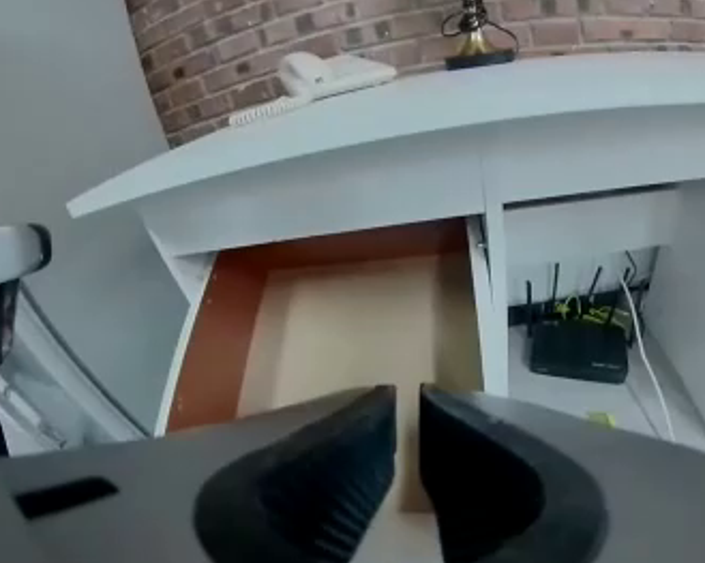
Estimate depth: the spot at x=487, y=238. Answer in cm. roughly 23.5 cm
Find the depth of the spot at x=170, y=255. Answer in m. roughly 0.320 m
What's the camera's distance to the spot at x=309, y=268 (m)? roughly 0.437 m
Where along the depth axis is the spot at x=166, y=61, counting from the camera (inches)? roughly 27.0 in
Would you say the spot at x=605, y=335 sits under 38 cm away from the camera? no
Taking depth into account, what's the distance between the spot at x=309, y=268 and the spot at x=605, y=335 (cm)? roughly 80.1 cm
